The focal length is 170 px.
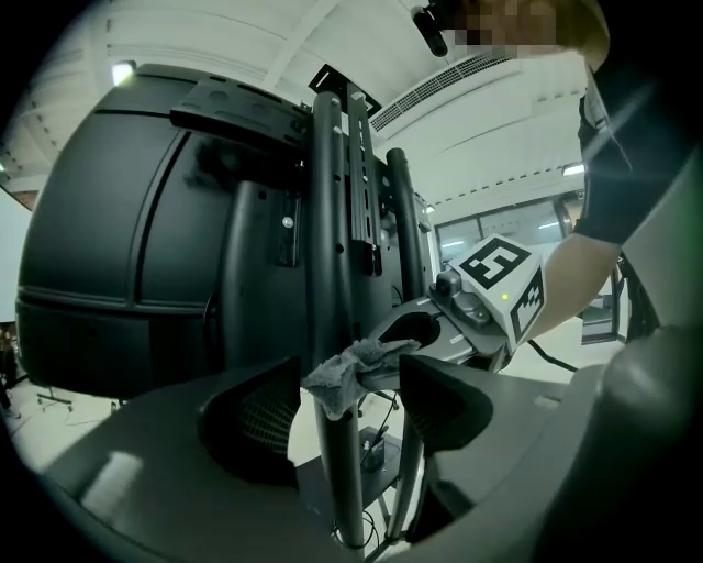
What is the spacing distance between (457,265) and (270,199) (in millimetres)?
272

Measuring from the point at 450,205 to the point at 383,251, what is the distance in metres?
3.601

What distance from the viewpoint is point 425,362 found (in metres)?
0.071

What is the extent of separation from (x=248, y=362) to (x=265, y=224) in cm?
19.3

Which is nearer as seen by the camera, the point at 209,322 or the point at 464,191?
the point at 209,322

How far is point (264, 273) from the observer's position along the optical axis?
0.710 feet

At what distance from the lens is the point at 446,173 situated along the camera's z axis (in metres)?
2.116

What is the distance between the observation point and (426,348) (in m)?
0.128

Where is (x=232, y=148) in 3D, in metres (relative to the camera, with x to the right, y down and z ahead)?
(-0.170, -0.187, 0.173)

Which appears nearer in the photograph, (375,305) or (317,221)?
(317,221)

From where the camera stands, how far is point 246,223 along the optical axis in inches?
8.24

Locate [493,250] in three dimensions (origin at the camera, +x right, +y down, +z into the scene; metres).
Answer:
(0.140, -0.027, 0.131)

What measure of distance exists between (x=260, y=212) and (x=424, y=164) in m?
2.356

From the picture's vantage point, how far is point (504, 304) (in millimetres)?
101

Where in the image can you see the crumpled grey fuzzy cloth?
(349, 372)

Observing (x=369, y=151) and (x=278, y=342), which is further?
(x=369, y=151)

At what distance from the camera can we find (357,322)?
318 mm

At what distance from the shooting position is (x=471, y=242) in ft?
9.927
